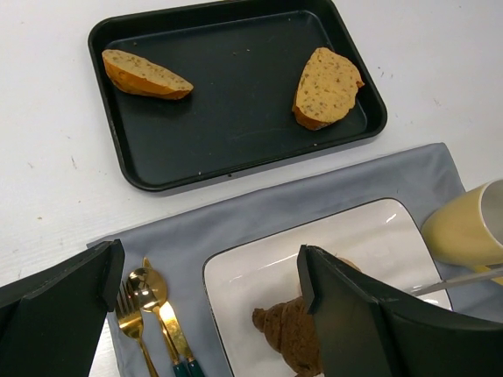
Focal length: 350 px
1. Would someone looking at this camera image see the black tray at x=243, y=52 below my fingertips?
no
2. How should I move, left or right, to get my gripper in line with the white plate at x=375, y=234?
right
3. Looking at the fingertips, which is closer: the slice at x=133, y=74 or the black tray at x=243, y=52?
slice
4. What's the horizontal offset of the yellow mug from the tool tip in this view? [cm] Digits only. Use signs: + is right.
24.9
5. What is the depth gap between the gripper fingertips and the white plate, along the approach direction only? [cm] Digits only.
14.8
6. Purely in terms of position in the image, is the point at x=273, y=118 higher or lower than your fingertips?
higher
